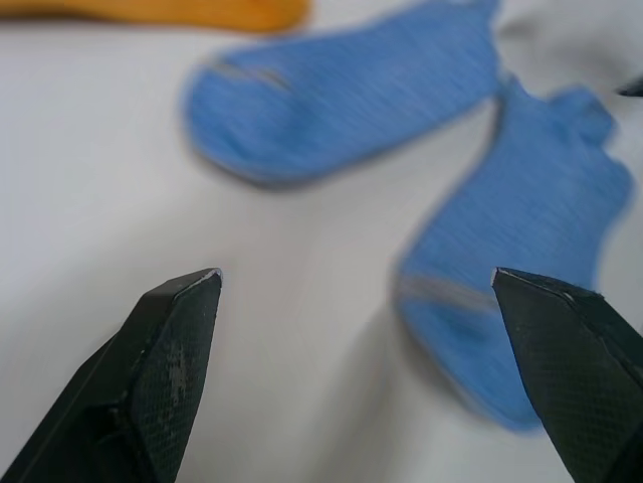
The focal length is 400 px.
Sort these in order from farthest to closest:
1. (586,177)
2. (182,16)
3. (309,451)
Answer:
(586,177)
(182,16)
(309,451)

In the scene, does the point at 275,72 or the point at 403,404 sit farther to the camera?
the point at 275,72

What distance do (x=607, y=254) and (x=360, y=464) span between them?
0.161 metres

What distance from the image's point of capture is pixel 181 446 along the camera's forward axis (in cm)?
7.3

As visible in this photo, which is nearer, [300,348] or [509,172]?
[300,348]

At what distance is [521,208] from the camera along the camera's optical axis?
0.183m

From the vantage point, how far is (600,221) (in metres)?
0.198

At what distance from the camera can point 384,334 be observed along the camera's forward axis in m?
0.133

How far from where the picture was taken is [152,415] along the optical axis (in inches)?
2.43

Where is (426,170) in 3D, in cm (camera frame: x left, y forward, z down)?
(-4.6, 17.5, -3.1)

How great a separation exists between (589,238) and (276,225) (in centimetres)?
15.4

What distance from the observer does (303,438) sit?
110 mm

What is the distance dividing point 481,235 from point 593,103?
0.161 m

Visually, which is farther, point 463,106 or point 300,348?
point 463,106

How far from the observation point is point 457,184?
0.179 meters

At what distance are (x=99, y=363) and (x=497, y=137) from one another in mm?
206

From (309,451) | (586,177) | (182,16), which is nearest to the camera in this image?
(309,451)

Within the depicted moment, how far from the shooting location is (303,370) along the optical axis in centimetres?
11.9

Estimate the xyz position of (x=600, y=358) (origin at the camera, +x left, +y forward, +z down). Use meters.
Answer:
(-0.046, 0.064, 0.019)

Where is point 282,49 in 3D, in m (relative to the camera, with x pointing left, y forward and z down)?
(0.017, 0.175, -0.085)

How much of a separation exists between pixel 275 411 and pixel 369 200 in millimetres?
84

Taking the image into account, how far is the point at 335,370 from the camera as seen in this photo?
0.122 metres

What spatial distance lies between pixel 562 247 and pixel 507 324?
109 millimetres
